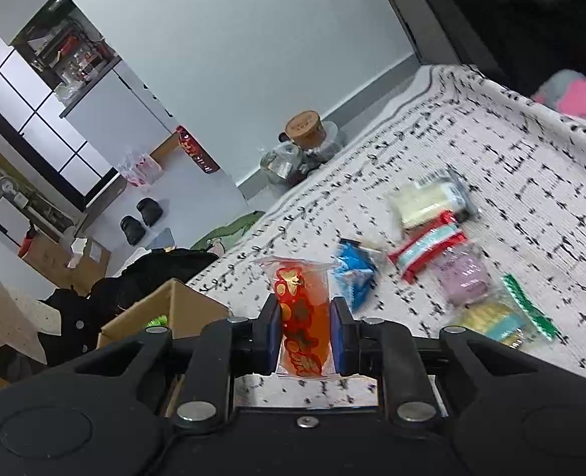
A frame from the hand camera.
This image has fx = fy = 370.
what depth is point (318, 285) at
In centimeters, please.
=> 13.7 cm
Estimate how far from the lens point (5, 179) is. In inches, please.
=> 92.6 in
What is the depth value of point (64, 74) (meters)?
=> 2.185 m
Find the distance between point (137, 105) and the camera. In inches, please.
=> 87.4 in
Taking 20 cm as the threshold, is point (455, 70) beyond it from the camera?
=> yes
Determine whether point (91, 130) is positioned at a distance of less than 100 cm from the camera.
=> no
